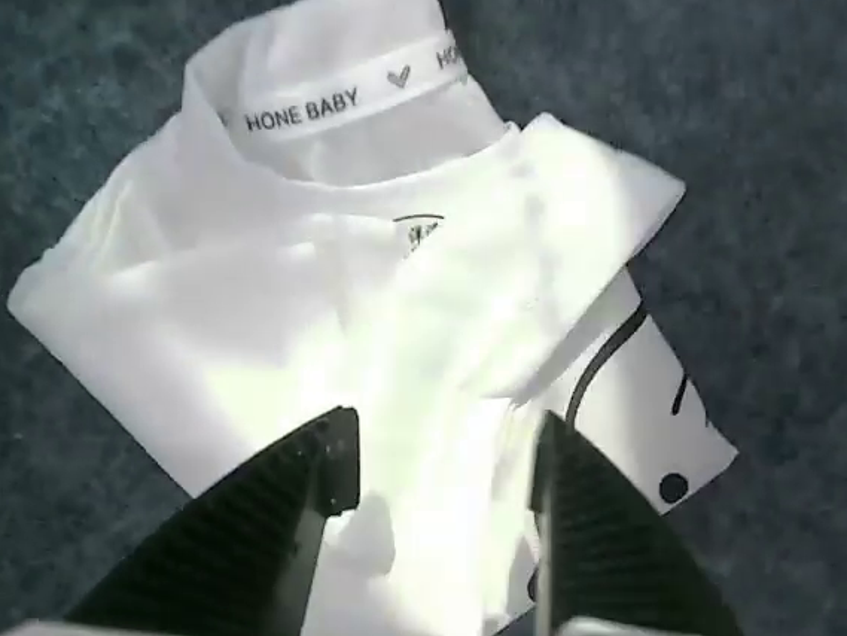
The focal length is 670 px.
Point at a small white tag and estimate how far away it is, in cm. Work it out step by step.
Pixel: (387, 81)
Edges: (232, 131), (461, 55)
Size in pixels = sqrt((461 - 232)^2 + (131 - 55)^2) = 241 px
Actual size: about 6.2 cm
Distance from the camera = focal length * actual size / size in pixels = 670 * 6.2 / 241 = 17.2 cm
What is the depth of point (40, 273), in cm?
17.8
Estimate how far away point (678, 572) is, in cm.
8.9
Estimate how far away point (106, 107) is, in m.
0.174
